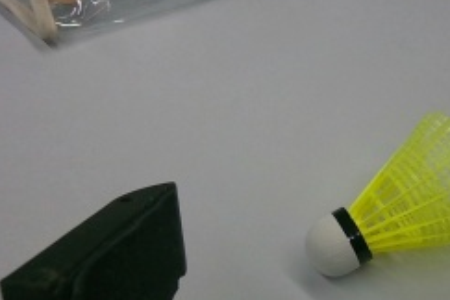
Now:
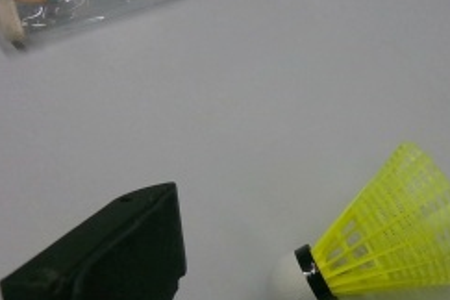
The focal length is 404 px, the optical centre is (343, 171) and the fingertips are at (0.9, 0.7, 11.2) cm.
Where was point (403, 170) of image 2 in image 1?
[431, 134]
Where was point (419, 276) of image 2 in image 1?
[449, 230]
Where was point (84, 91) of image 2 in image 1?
[115, 83]
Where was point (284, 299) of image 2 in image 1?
[324, 254]
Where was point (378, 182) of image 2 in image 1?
[408, 147]
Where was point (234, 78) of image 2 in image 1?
[255, 73]
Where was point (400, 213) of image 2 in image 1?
[432, 171]
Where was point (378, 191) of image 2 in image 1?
[409, 154]
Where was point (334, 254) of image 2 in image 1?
[370, 212]
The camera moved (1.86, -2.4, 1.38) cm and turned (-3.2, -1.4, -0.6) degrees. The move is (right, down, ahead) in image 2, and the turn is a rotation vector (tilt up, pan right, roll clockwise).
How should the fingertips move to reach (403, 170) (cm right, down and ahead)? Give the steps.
Same point in image 1: (431, 134)
Lens distortion: small
Without the rotation = (431, 134) rotated by (3.2, 1.4, 0.6) degrees = (443, 112)
Disparity in y = 112 - 170 = -58 px
Pixels from centre = 112 - 171 = -59 px
Depth = (focal length * move down - pixels from centre * move ahead) / disparity = (404 * (-2.4) - (-59) * 1.38) / (-58) = (-969.6 - (-81.42)) / (-58) = -888.18 / (-58) = 15.3 cm
Right of the camera = (x - centre x) * depth / focal length = (403 - 343) * 15.3 / 404 = 2.3 cm
Down from the camera = (y - centre y) * depth / focal length = (170 - 171) * 15.3 / 404 = 0.0 cm
From the fingertips = (right, down, depth) - fingertips = (2.3, 0.0, 15.3) - (0.9, 0.7, 11.2) = (1.4, -0.7, 4.1) cm
Between the fingers? no
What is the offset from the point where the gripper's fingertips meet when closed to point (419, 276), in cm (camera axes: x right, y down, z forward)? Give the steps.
Same point in image 1: (449, 230)
Lens distortion: small
Without the rotation = (449, 230) rotated by (3.2, 1.4, 0.6) degrees = (458, 209)
Disparity in y = 209 - 276 = -67 px
Pixels from centre = 209 - 171 = 38 px
Depth = (focal length * move down - pixels from centre * move ahead) / disparity = (404 * (-2.4) - 38 * 1.38) / (-67) = (-969.6 - 52.44) / (-67) = -1022.04 / (-67) = 15.3 cm
Right of the camera = (x - centre x) * depth / focal length = (419 - 343) * 15.3 / 404 = 2.9 cm
Down from the camera = (y - centre y) * depth / focal length = (276 - 171) * 15.3 / 404 = 4.0 cm
From the fingertips = (right, down, depth) - fingertips = (2.9, 4.0, 15.3) - (0.9, 0.7, 11.2) = (2.0, 3.3, 4.1) cm
Between the fingers? no
